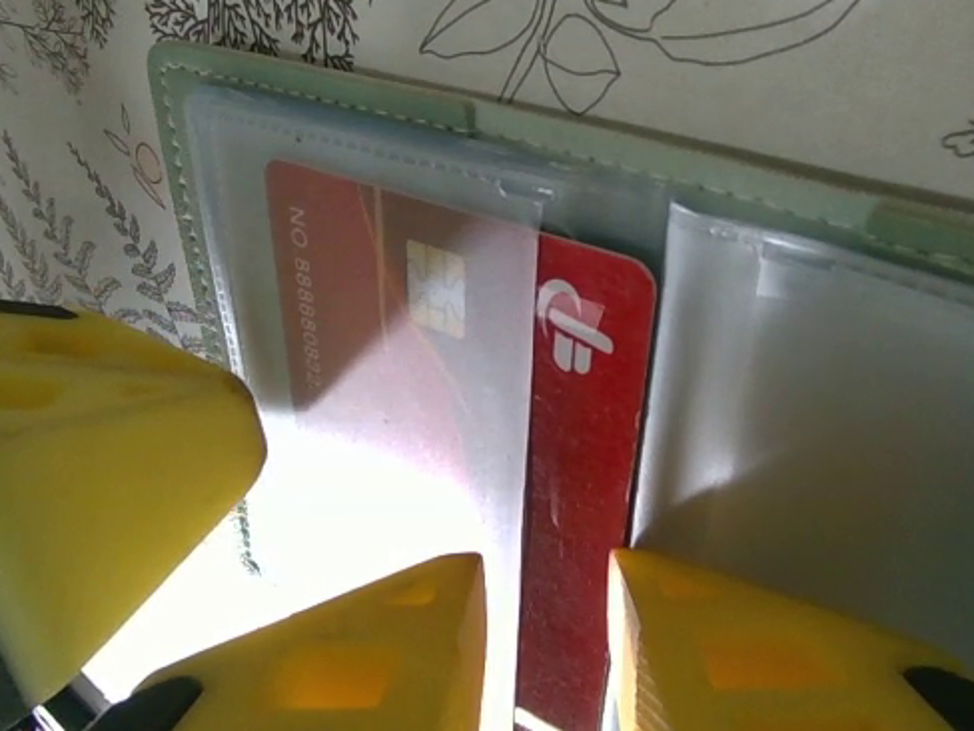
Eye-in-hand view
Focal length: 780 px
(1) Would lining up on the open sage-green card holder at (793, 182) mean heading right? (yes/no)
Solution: Yes
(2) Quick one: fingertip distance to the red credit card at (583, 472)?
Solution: 0.015 m
